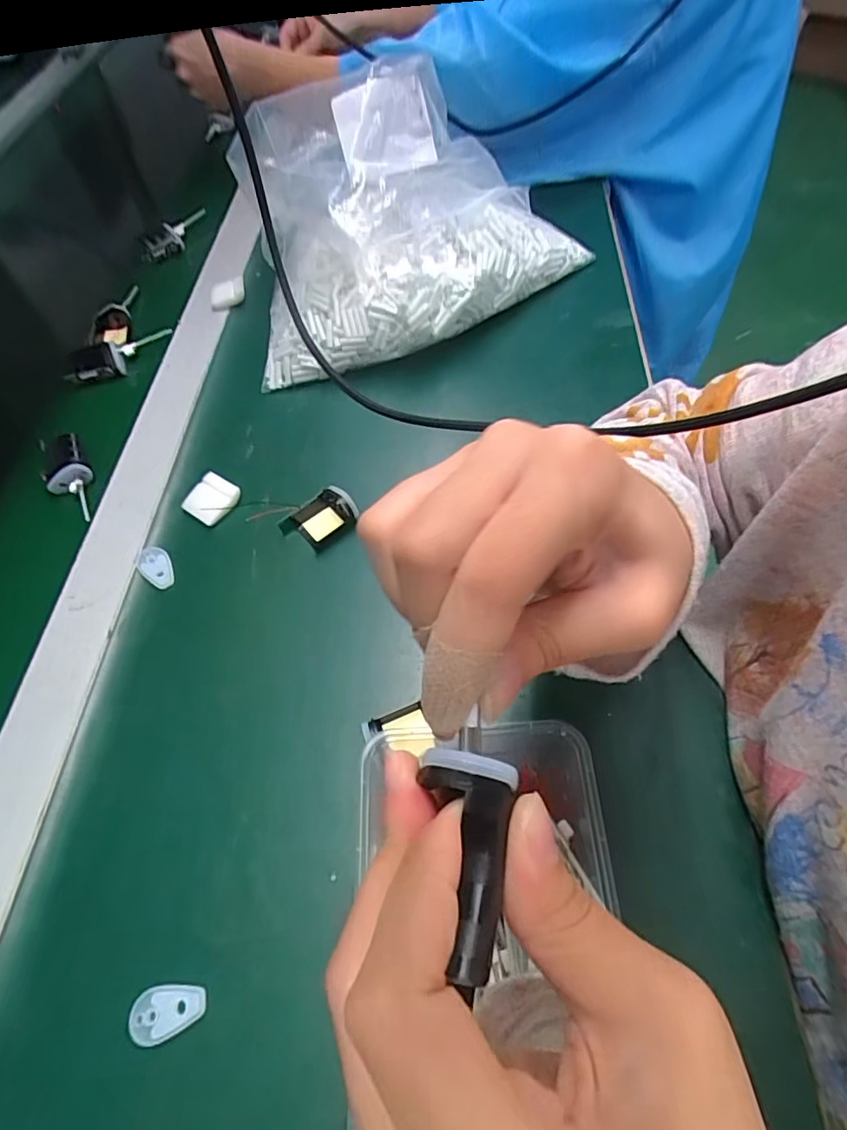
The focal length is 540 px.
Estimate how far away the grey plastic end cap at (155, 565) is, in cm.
39.6
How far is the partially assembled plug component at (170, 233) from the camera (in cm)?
62.3
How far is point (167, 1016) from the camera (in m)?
0.26
